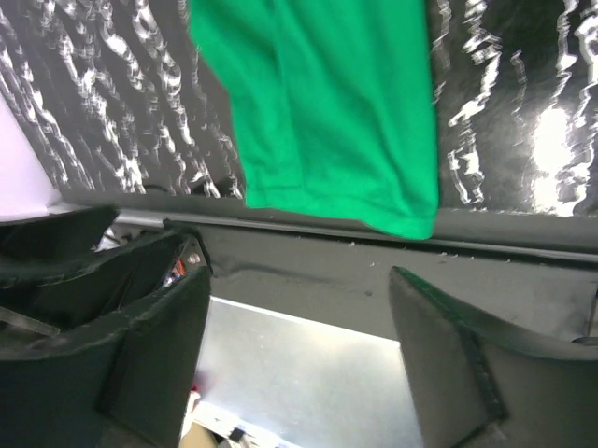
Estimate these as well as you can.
Who's farther from the camera here, pixel (338, 271) or pixel (579, 309)?
pixel (338, 271)
From the camera, how far is pixel (360, 263)? Give it in mm. Digits only.
366
How far would I have to move to get from pixel (508, 83) to pixel (579, 309) in a straight line? Give it in mm. Digits only.
182
